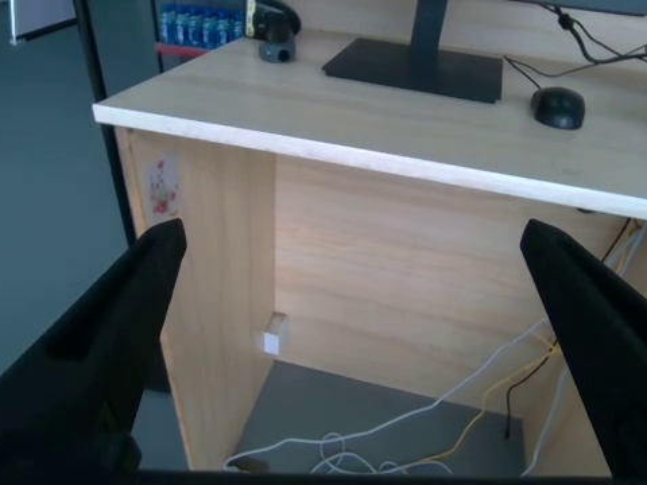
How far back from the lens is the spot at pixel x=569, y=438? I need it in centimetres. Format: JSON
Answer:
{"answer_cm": 94.0}
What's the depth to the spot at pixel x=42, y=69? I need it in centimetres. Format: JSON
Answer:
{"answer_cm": 271.4}
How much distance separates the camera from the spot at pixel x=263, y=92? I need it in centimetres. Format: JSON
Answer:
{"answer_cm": 49.9}
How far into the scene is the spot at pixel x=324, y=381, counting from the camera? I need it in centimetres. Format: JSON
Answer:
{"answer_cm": 123.7}
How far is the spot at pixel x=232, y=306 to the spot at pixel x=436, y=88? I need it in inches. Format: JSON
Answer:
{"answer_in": 21.9}
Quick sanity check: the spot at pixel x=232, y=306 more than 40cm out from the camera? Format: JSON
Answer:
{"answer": true}
